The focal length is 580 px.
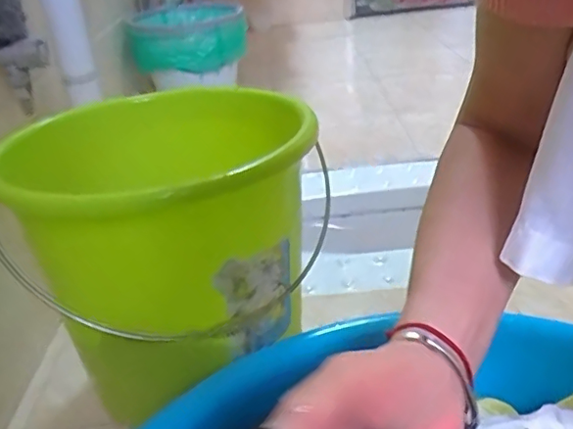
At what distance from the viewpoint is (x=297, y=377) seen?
1.491ft

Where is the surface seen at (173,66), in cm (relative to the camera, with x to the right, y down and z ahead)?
(-24.2, -31.9, 124.2)

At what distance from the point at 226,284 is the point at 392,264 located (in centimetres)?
43.5

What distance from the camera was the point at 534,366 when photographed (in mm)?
440

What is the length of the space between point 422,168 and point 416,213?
9.3 centimetres

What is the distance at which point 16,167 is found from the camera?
0.587 meters

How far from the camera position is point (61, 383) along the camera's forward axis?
0.700 meters

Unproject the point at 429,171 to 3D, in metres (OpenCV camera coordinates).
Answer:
(0.292, -0.087, 1.168)

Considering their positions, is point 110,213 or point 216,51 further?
point 216,51

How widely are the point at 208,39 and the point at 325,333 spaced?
96.2 cm

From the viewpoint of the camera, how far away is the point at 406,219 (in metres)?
1.137

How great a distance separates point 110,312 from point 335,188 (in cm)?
64.2

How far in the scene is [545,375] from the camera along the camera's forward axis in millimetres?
436

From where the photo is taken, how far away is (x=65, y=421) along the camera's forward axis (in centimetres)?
64.2

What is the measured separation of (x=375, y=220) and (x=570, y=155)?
2.696ft

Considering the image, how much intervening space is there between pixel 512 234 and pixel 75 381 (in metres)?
0.569

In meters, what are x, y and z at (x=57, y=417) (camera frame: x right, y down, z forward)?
(-0.255, 0.226, 0.650)

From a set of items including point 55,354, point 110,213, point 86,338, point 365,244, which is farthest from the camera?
point 365,244

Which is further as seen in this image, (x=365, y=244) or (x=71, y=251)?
(x=365, y=244)

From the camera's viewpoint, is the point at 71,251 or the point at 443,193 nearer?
the point at 443,193

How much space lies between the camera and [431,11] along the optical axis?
101.45 inches

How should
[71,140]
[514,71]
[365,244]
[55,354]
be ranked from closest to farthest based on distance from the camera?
[514,71] < [71,140] < [55,354] < [365,244]

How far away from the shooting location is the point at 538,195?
305 mm
